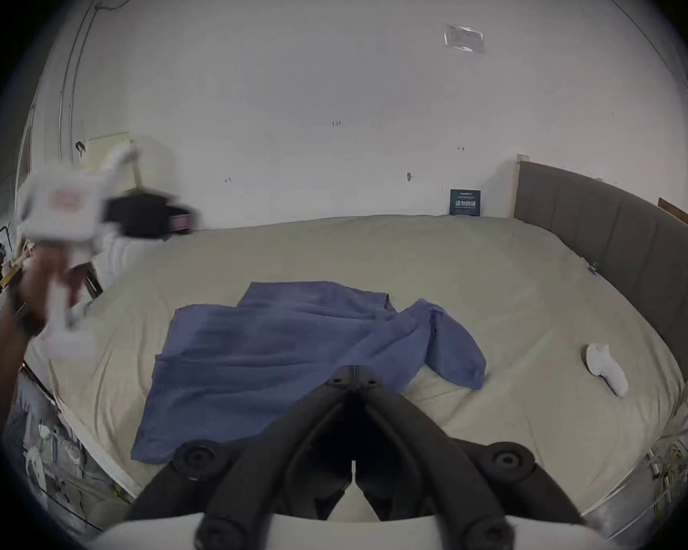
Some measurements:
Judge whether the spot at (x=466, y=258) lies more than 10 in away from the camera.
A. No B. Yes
B. Yes
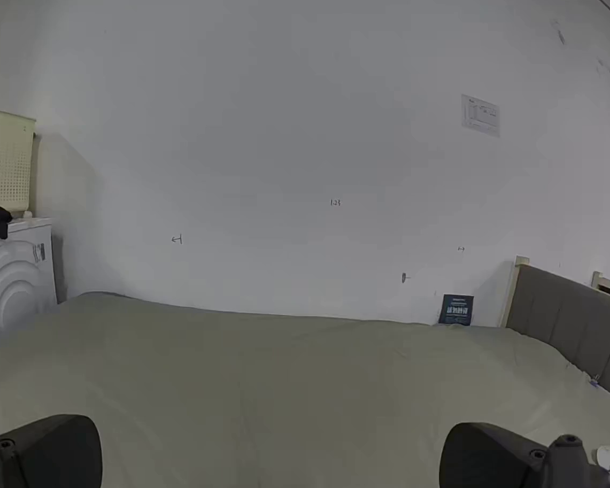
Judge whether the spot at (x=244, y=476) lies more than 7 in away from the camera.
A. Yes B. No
A. Yes
